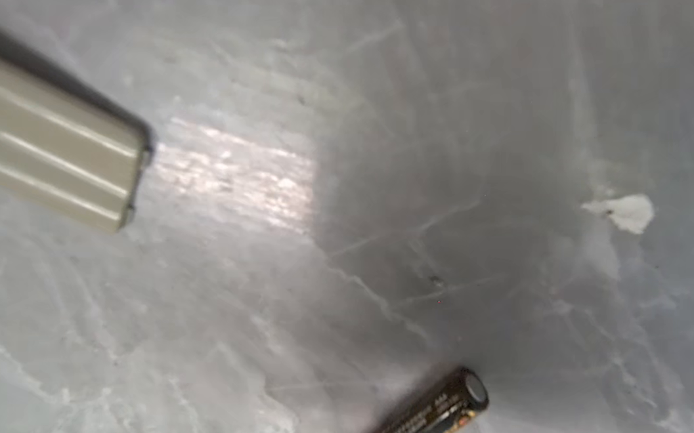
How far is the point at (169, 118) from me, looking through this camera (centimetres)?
9 centimetres
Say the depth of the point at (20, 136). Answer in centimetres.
9 centimetres
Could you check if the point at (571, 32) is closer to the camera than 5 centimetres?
no
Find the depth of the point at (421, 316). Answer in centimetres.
10 centimetres
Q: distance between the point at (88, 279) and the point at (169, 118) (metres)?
0.04 metres
